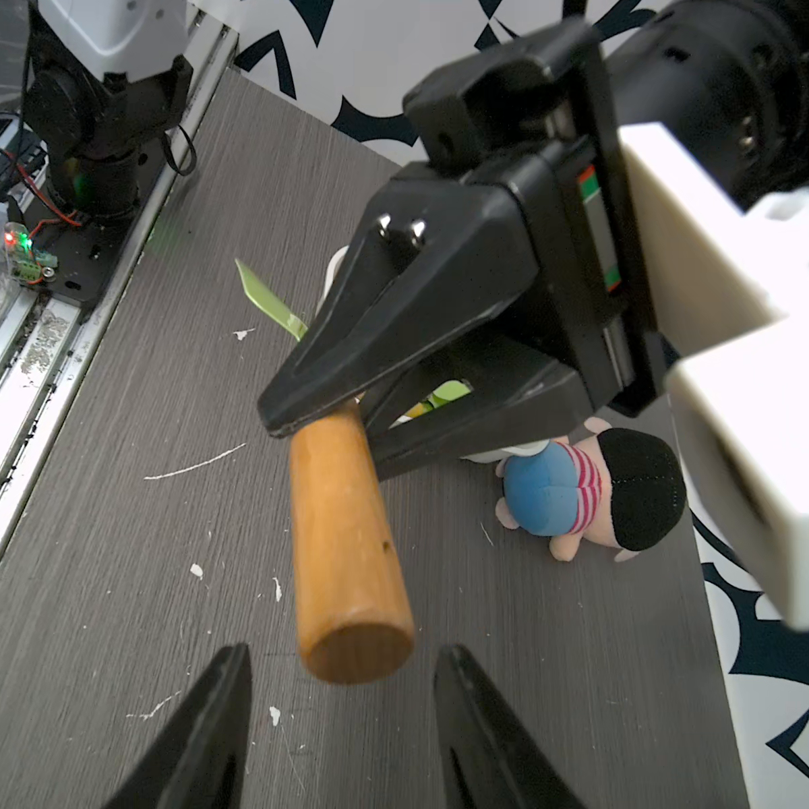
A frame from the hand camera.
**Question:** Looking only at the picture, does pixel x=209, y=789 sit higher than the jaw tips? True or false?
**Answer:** false

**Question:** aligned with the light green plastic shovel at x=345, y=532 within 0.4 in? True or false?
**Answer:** false

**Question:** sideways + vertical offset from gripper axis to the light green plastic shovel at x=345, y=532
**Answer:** left by 0.003 m; up by 0.024 m

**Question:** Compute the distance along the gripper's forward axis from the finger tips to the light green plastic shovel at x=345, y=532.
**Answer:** about 0.011 m

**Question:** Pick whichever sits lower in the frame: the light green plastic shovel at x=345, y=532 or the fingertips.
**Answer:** the fingertips

